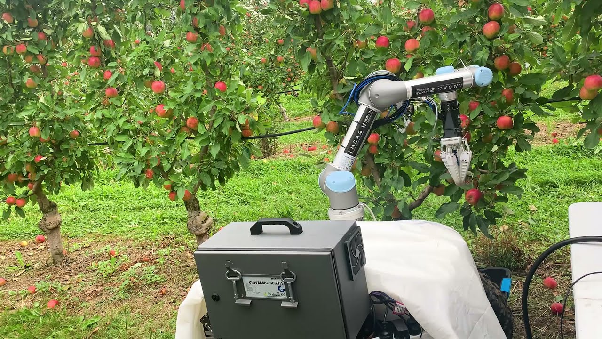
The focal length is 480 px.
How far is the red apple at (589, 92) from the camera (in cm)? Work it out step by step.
Edge pixels: (579, 93), (597, 93)
Physical size: about 6.5 cm
Apparent size = 597 - 579 = 18 px
Distance from the camera = focal length * physical size / apparent size = 480 * 6.5 / 18 = 173.3 cm
